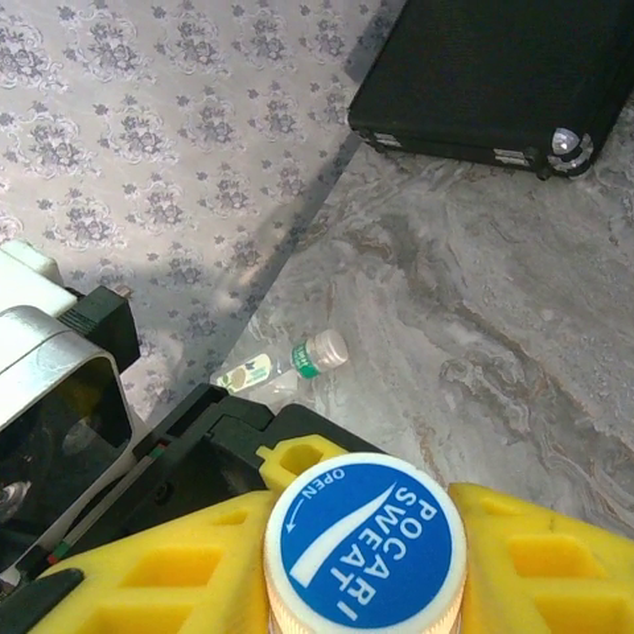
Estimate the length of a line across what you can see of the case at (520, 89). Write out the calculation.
Real size ≈ 29.6 cm
Edge pixels: (359, 89), (632, 89)
Apparent size = 632 - 359 = 273 px
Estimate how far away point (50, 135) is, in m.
0.517
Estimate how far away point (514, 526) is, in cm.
7.3
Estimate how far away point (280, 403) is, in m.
0.606
